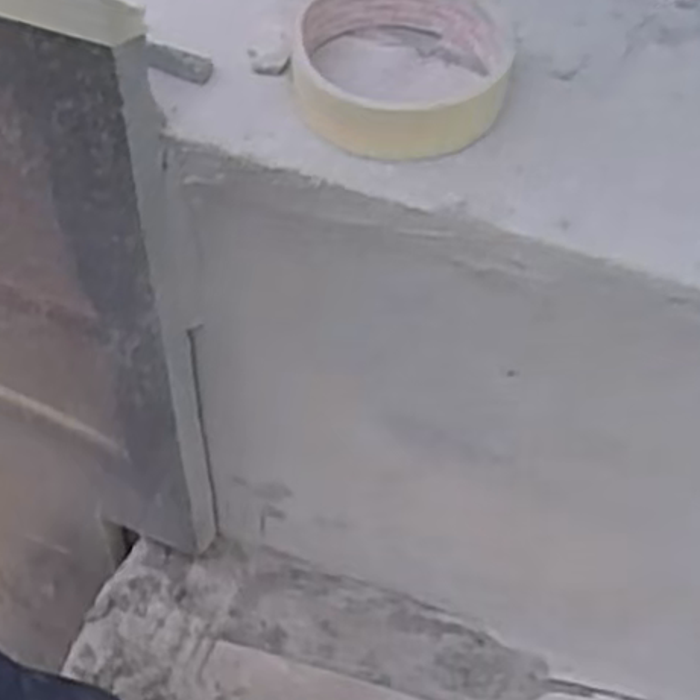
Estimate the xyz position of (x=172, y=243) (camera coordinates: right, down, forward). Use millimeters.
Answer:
(-75, -45, 414)

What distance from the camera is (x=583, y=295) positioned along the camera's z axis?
367 mm

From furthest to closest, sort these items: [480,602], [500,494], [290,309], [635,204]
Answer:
[480,602] → [500,494] → [290,309] → [635,204]

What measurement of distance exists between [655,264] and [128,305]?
0.22 m

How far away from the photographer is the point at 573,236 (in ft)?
1.17

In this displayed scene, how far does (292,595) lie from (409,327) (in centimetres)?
28.6

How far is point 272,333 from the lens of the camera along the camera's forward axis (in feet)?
1.49

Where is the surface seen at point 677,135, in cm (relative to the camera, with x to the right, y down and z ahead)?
(12.3, -8.2, 39.4)

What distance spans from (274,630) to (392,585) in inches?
3.17

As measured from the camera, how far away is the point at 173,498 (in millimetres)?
575

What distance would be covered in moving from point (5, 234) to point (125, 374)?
0.309ft

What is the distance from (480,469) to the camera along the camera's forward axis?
482mm

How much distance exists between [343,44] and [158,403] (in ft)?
0.66

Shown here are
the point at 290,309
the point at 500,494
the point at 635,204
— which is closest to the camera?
the point at 635,204

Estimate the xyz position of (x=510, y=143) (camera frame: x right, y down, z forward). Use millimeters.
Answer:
(60, -78, 385)

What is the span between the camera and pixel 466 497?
1.658 feet

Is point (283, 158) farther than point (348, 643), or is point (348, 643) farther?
point (348, 643)

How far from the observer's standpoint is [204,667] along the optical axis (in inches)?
23.94

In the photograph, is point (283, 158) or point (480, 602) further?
point (480, 602)

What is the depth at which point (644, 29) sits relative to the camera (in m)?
0.43

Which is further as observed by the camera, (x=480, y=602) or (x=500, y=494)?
(x=480, y=602)

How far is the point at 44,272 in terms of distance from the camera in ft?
1.46
